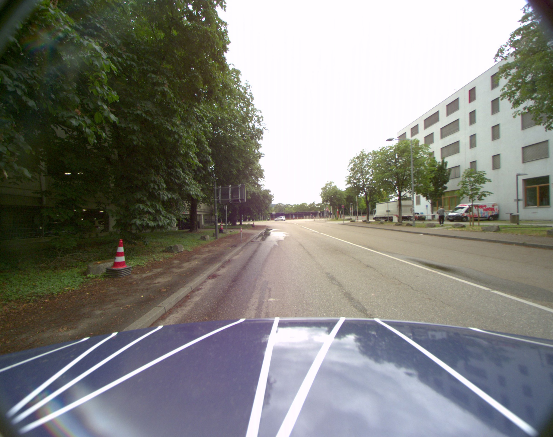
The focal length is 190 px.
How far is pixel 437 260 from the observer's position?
6.83 metres

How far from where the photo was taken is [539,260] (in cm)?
625

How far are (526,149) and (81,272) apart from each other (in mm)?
40251

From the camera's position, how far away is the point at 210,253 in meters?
9.29

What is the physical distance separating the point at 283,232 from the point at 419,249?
1435 cm

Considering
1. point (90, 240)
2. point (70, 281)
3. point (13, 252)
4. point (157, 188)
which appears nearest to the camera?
point (70, 281)

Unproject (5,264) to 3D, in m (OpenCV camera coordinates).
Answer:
(-8.38, 1.36, 5.98)

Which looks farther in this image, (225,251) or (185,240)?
(185,240)

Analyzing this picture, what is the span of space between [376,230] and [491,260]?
39.5 feet

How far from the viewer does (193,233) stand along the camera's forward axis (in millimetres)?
16670

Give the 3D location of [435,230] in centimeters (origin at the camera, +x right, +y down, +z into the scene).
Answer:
(1201, 77, 1477)

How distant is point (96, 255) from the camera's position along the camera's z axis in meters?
7.35

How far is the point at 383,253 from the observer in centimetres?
832

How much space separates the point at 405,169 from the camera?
66.9 feet

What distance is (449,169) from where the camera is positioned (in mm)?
32984

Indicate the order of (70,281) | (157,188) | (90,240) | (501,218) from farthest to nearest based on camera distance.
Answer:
(501,218) > (90,240) > (157,188) > (70,281)

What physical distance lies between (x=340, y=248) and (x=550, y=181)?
94.3 feet

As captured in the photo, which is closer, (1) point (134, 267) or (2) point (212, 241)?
(1) point (134, 267)

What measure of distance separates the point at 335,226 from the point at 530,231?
54.3 feet

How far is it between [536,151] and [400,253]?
2948cm

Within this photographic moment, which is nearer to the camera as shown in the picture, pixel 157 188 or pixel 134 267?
pixel 134 267

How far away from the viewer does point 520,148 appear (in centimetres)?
2337

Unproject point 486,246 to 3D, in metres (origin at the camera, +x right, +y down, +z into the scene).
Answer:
(9.55, 1.17, 8.86)
